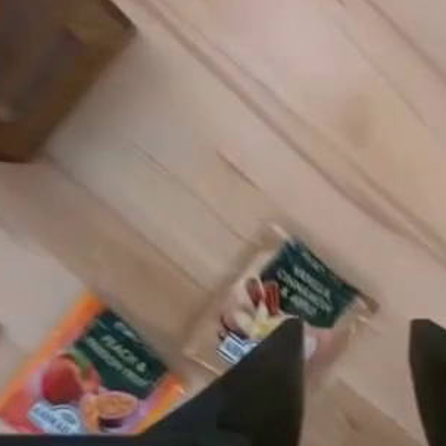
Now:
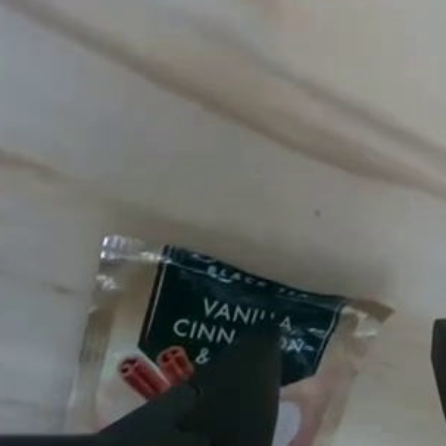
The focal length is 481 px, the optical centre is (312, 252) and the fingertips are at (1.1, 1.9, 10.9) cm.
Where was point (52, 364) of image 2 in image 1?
[221, 265]
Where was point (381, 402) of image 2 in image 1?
[362, 359]
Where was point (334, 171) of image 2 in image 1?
[370, 222]
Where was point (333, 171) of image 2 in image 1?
[370, 222]
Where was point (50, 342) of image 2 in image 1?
[224, 255]
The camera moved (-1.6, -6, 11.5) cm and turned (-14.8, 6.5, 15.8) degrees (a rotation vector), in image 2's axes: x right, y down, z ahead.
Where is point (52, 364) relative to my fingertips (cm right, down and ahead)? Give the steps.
In image 1: (221, 265)
Lens distortion: small
With the camera's turn undone = (221, 265) rotated by (14.8, -6.5, -15.8) degrees = (151, 173)
Parallax in y = 173 - 364 = -191 px
Pixels from centre = 173 - 252 = -79 px
Depth = (focal length * move down - pixels from centre * move ahead) / parallax = (481 * (-6) - (-79) * 11.5) / (-191) = (-2886 - (-908.5)) / (-191) = -1977.5 / (-191) = 10.4 cm
Right of the camera = (x - centre x) * depth / focal length = (52 - 312) * 10.4 / 481 = -5.6 cm
Down from the camera = (y - centre y) * depth / focal length = (364 - 252) * 10.4 / 481 = 2.4 cm
From the fingertips = (right, down, depth) - fingertips = (-5.6, 2.4, 10.4) - (1.1, 1.9, 10.9) = (-6.7, 0.5, -0.5) cm
If I closed now, would that point be between the fingertips? no
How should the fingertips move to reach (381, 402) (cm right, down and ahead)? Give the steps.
In image 1: (362, 359)
Lens distortion: small
With the camera's turn undone = (362, 359) rotated by (14.8, -6.5, -15.8) degrees = (317, 224)
Parallax in y = 224 - 402 = -178 px
Pixels from centre = 224 - 252 = -28 px
Depth = (focal length * move down - pixels from centre * move ahead) / parallax = (481 * (-6) - (-28) * 11.5) / (-178) = (-2886 - (-322)) / (-178) = -2564 / (-178) = 14.4 cm
Right of the camera = (x - centre x) * depth / focal length = (381 - 312) * 14.4 / 481 = 2.1 cm
Down from the camera = (y - centre y) * depth / focal length = (402 - 252) * 14.4 / 481 = 4.5 cm
From the fingertips = (right, down, depth) - fingertips = (2.1, 4.5, 14.4) - (1.1, 1.9, 10.9) = (1.0, 2.6, 3.5) cm
If I closed now, would that point be between the fingertips? no
